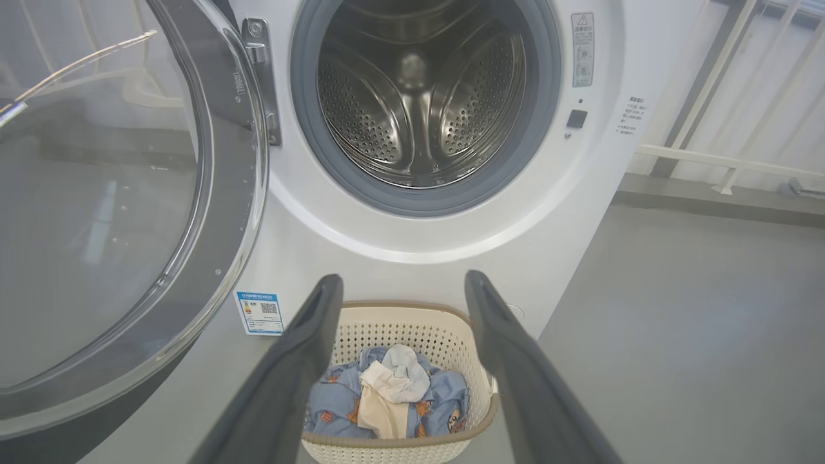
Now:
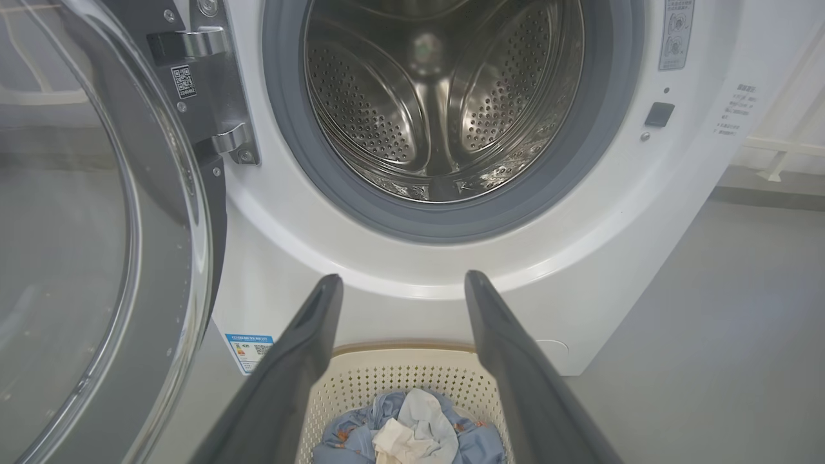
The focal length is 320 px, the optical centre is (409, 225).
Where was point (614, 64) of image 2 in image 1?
[540, 81]
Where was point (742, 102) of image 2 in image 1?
[634, 110]
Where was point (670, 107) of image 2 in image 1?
[584, 113]
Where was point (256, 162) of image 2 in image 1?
[279, 144]
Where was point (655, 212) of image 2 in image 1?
[580, 193]
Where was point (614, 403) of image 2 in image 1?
[565, 365]
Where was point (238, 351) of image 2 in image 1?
[246, 309]
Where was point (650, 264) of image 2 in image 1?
[582, 237]
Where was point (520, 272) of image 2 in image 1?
[480, 243]
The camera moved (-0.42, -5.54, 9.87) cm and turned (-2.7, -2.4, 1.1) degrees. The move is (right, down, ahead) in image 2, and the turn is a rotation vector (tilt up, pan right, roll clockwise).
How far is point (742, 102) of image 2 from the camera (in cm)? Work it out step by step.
In image 1: (634, 110)
Lens distortion: too large to triangulate
Depth by eye ~ 26.4 cm
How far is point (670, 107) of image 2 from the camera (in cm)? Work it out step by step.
In image 1: (584, 113)
Lens distortion: too large to triangulate
Depth by eye ~ 28.0 cm
